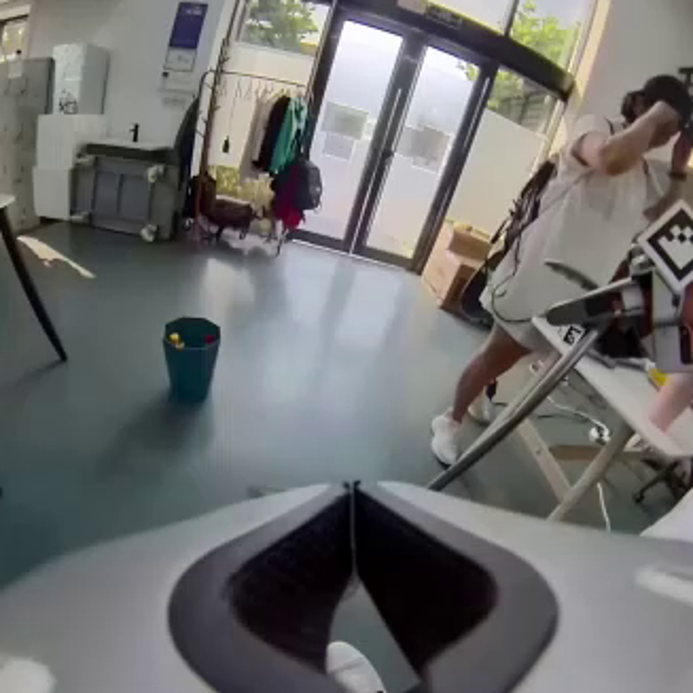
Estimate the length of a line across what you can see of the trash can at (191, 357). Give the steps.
Physical size ≈ 32.9 cm
Endpoints: (191, 318), (191, 401)
Size in the image = 401 − 318 = 83 px
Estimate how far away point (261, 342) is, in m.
1.680
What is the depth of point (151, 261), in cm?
213.4
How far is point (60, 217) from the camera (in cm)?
235.7
